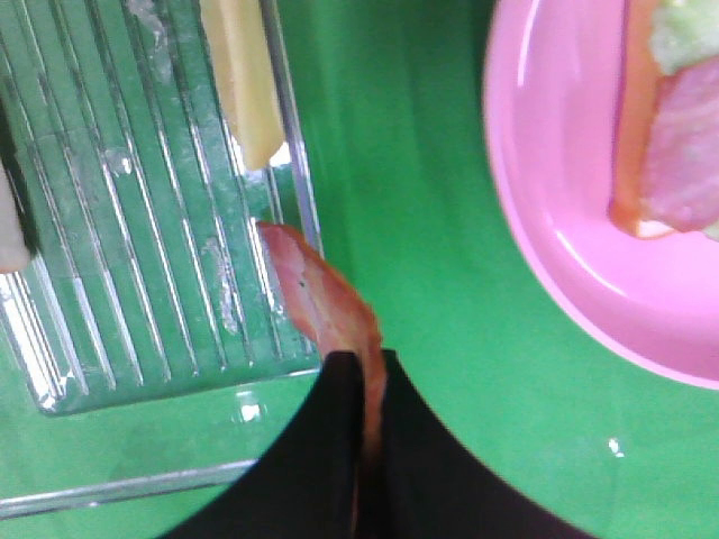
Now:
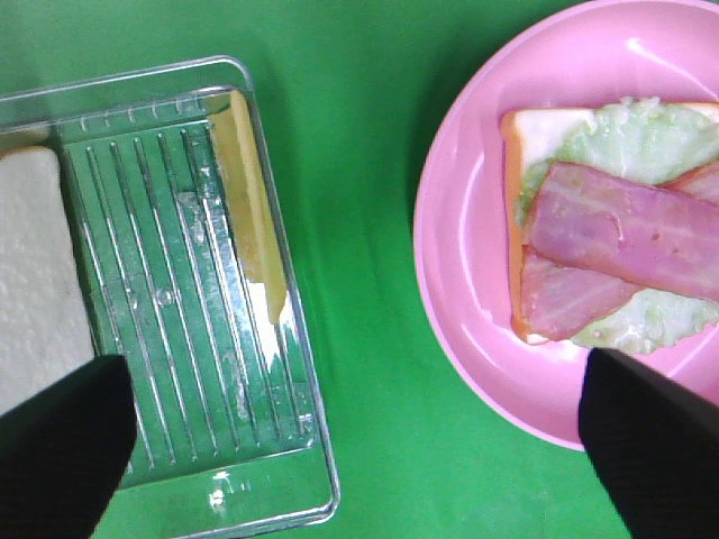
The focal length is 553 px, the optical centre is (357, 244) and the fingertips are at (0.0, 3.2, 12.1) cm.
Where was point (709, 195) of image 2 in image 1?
out of view
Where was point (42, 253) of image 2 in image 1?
out of view
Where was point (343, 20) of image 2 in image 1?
out of view
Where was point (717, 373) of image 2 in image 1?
out of view
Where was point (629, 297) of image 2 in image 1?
out of view
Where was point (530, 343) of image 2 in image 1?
[642, 236]
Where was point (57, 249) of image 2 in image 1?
out of view
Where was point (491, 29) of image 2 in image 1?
out of view
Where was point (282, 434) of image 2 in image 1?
[283, 352]
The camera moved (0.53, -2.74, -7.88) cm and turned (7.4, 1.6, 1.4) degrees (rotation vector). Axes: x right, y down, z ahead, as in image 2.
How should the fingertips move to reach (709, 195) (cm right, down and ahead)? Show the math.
In image 1: out of view, so can't triangulate
Depth by eye ≈ 25.2 cm
Right of the camera = (x - centre x) × depth / focal length = (709 - 357) × 25.2 / 553 = 16.0 cm
Down from the camera = (y - centre y) × depth / focal length = (195 - 244) × 25.2 / 553 = -2.2 cm
Offset = (right, down, depth) - fingertips = (16.0, -2.2, 25.2) - (0.0, 3.2, 12.1) = (16.0, -5.4, 13.1) cm
Between the fingers? no
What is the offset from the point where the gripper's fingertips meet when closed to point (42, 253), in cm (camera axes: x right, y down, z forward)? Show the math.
In image 1: out of view, so can't triangulate
Depth by eye ≈ 23.4 cm
Right of the camera ≈ -13.2 cm
Down from the camera ≈ 0.3 cm
Offset = (right, down, depth) - fingertips = (-13.2, 0.3, 23.4) - (0.0, 3.2, 12.1) = (-13.2, -2.9, 11.3) cm
Between the fingers? no
